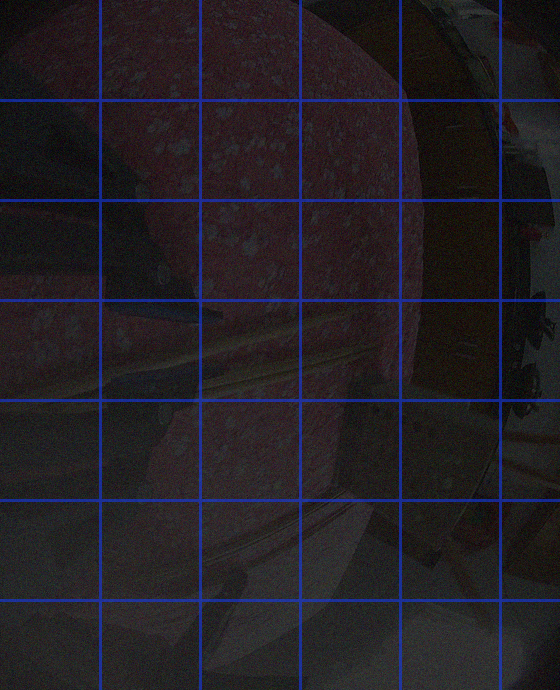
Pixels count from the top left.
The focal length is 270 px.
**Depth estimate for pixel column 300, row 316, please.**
Around 7.2 inches

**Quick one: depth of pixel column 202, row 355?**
Around 5.5 inches

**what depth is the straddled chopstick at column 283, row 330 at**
Around 6.7 inches

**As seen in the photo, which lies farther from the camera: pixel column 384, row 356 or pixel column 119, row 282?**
Pixel column 384, row 356

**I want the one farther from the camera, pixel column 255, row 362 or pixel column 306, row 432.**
Pixel column 306, row 432

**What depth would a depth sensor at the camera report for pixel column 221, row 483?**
Around 6.5 inches

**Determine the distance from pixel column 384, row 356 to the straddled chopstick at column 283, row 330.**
Around 6.0 inches

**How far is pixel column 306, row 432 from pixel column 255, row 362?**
Around 3.4 inches

